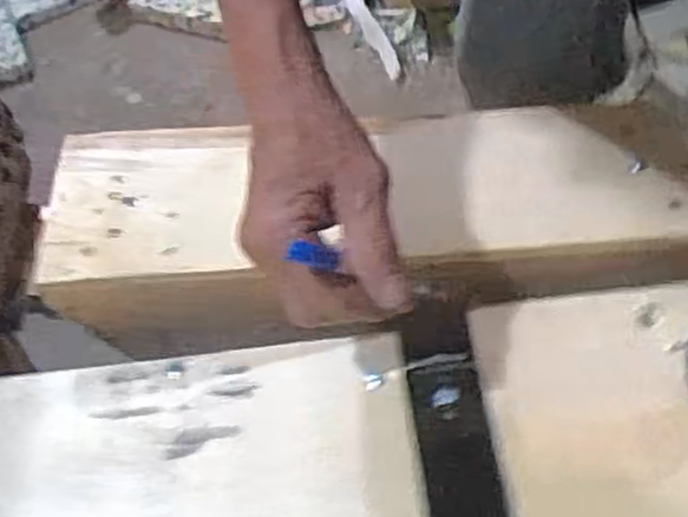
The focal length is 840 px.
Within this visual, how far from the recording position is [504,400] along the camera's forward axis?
1.503ft

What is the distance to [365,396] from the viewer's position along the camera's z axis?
47.4cm

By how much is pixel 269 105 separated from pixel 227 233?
0.454 feet

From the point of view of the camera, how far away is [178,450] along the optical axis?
462mm

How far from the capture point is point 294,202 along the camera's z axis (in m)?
0.399

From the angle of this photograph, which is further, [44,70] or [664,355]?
[44,70]

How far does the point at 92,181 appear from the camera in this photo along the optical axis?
0.556 metres

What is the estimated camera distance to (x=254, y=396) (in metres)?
0.478

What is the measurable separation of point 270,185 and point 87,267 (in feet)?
0.501

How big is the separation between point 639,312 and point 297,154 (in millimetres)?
235

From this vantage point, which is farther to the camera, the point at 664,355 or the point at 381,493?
the point at 664,355

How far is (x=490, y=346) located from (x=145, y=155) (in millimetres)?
267

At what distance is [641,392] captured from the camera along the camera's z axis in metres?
0.460

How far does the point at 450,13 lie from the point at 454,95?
143mm

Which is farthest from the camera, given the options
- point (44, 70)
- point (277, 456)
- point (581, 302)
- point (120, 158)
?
point (44, 70)

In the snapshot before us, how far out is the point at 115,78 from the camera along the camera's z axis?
1576 mm

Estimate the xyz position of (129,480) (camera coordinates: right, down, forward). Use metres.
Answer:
(-0.114, 0.118, 0.449)

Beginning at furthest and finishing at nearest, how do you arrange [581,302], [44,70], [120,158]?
[44,70] → [120,158] → [581,302]

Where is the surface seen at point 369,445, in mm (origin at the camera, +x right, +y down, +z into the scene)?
(14, 100, 454)

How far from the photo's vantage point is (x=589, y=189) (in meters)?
0.554

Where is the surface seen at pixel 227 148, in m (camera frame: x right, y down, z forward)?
(-0.082, -0.077, 0.586)

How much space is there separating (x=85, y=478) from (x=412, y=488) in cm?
17.3

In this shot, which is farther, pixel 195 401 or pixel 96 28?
pixel 96 28
